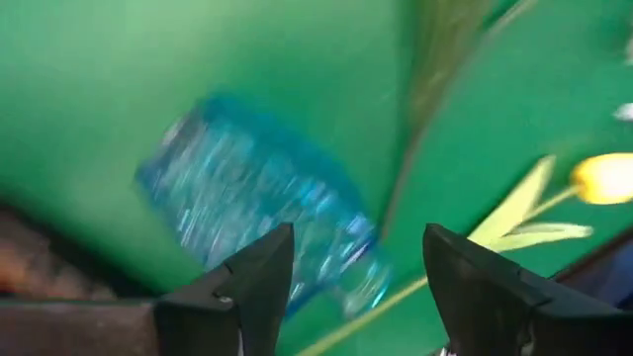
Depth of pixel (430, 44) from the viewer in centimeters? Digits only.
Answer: 17.3
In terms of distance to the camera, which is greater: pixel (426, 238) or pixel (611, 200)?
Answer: pixel (611, 200)
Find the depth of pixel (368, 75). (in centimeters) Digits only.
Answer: 18.0
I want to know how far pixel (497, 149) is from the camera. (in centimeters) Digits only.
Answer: 21.9
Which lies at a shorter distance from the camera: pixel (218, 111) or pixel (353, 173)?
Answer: pixel (218, 111)
